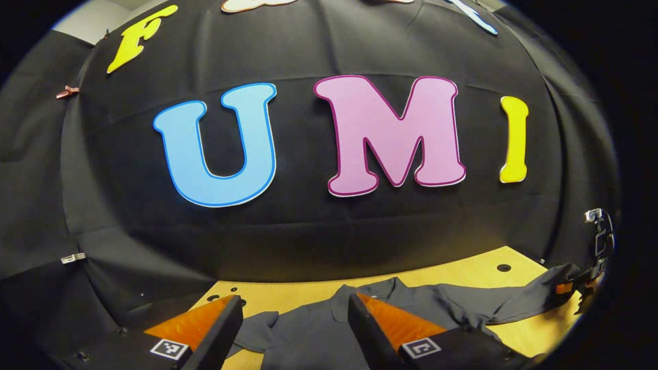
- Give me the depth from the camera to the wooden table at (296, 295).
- about 21.7 in
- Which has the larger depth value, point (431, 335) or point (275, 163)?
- point (275, 163)
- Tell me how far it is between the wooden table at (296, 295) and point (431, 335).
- about 22.6 in
